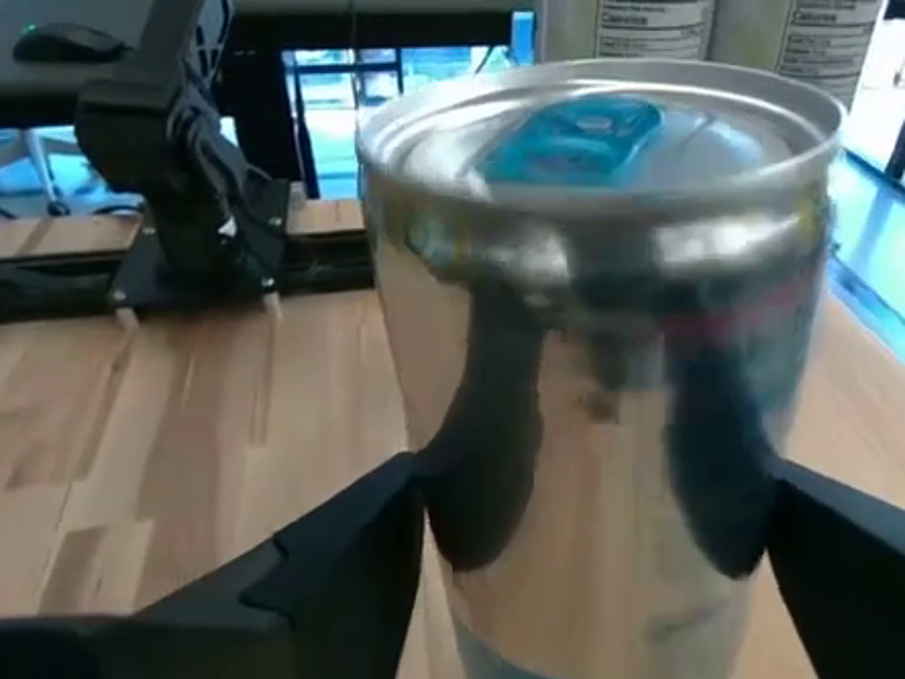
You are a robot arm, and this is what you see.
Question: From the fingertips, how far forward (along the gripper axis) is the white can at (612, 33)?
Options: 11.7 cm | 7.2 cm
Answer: 11.7 cm

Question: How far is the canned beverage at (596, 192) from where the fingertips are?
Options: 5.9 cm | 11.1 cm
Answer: 5.9 cm

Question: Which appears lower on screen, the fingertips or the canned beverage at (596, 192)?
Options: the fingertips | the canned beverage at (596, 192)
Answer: the fingertips

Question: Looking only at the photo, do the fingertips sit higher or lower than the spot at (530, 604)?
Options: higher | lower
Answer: higher

